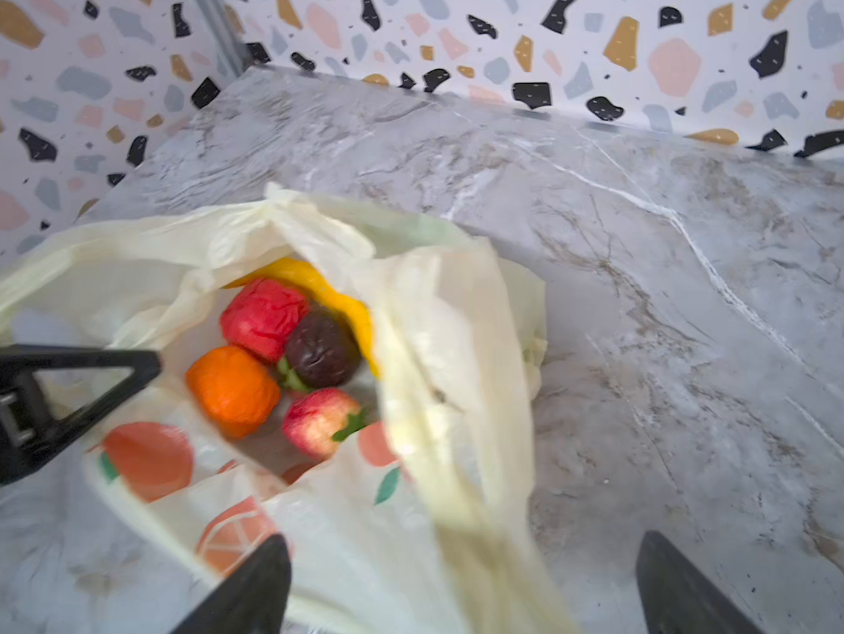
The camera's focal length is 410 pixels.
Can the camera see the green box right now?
no
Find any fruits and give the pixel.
(263,317)
